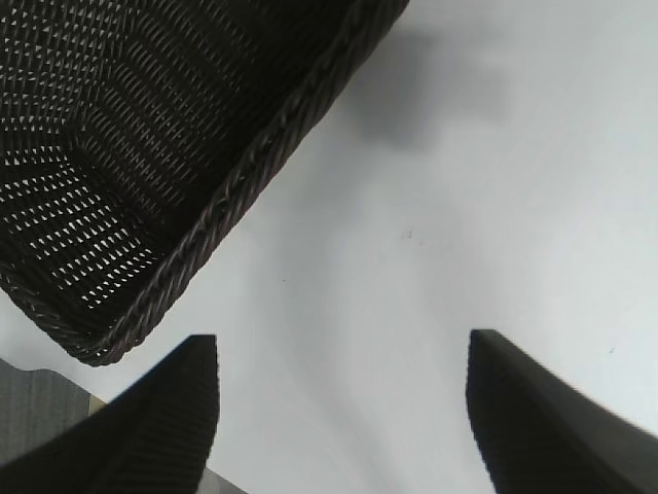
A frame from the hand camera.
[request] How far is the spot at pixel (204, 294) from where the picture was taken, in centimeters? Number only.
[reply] 36.1
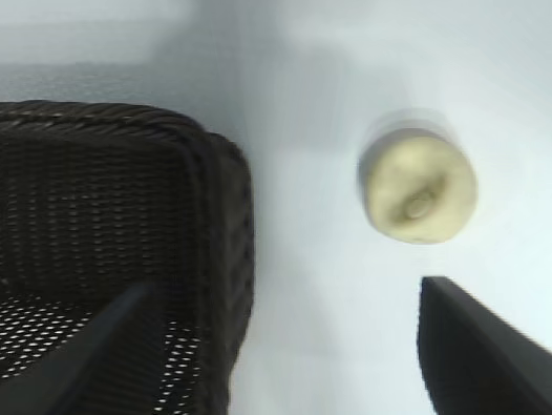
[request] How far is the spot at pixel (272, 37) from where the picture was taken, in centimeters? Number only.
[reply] 33.9
